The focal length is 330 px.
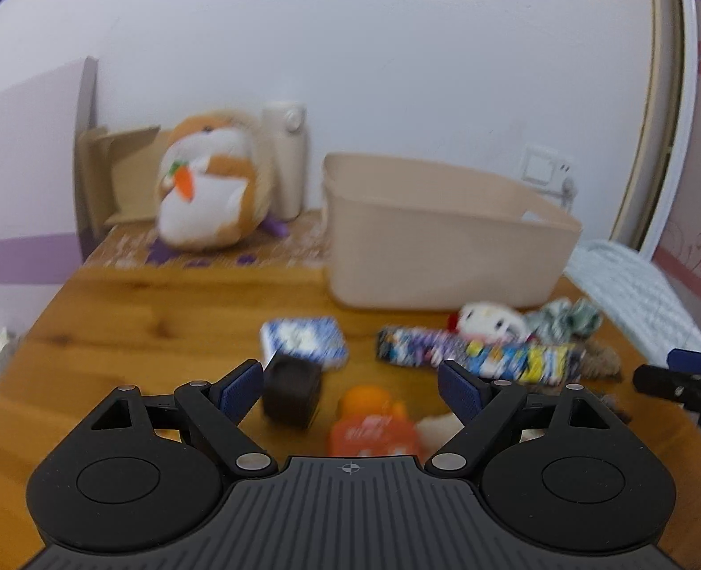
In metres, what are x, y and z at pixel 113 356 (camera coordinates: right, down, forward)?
(-0.208, 0.063, 0.231)

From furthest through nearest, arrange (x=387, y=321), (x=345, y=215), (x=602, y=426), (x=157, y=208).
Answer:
(x=157, y=208) > (x=387, y=321) > (x=345, y=215) > (x=602, y=426)

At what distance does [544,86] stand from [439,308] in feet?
1.689

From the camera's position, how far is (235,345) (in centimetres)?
26.9

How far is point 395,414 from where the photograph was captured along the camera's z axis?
18.9 centimetres

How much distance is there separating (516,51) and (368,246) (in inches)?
19.99

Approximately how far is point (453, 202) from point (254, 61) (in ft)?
1.232

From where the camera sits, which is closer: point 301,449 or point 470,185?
point 301,449

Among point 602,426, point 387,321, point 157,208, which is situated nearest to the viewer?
point 602,426

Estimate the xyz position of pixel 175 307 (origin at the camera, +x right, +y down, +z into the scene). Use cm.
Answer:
(-17.7, 2.2, 30.1)

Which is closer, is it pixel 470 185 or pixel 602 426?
pixel 602 426

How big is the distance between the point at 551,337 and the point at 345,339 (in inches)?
8.04

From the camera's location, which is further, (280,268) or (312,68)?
(312,68)

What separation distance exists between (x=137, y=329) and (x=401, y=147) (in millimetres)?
471

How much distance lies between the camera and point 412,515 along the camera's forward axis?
4.6 cm

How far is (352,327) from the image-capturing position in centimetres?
30.8

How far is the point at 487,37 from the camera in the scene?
41.6 centimetres

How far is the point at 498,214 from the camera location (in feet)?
1.551

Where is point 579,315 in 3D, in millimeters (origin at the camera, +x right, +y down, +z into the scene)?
(224, 30, 268)

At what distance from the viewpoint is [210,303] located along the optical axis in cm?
31.3

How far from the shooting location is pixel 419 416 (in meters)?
0.230

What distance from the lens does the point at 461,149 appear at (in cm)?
53.3

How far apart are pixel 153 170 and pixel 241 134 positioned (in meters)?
0.186
